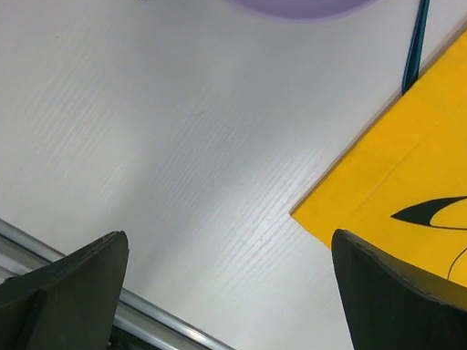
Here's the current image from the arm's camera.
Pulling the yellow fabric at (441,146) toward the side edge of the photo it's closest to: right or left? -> Right
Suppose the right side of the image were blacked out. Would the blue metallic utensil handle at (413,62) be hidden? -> Yes
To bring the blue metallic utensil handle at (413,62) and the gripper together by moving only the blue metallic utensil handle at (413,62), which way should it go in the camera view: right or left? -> Left
